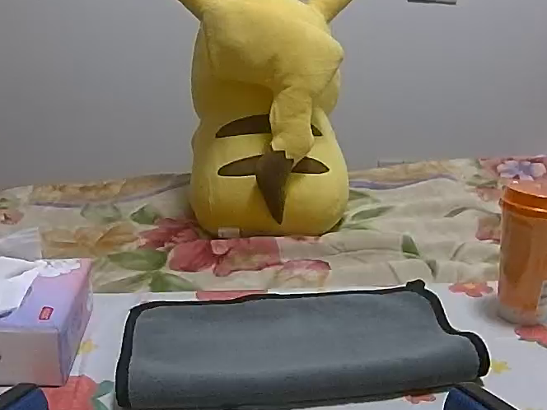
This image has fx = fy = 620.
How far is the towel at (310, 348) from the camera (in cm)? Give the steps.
Real size ≈ 29.7 cm
Edge pixels: (117, 363), (478, 336)
Size in the image = √((478 - 117)² + (363 - 336)²) = 362 px
Depth = focal length · real size / size in the image = 620 · 29.7 / 362 = 50.9 cm
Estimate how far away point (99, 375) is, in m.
0.494
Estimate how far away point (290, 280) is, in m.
0.727
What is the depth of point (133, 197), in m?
1.045
